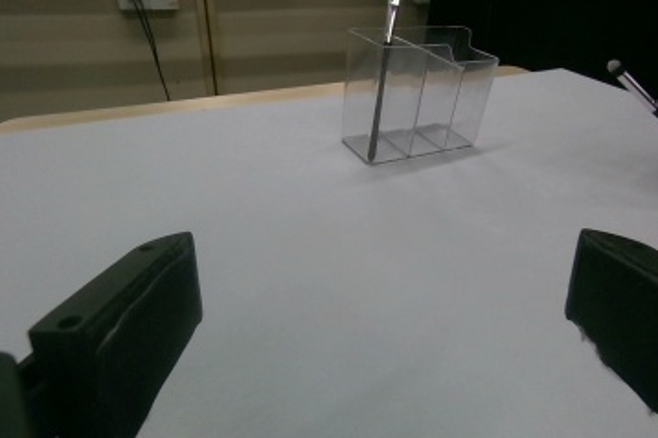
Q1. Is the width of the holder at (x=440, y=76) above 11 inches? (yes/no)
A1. no

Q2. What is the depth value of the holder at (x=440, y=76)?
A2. 13.0 inches

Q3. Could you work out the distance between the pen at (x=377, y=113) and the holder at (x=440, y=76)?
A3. 2.4 inches

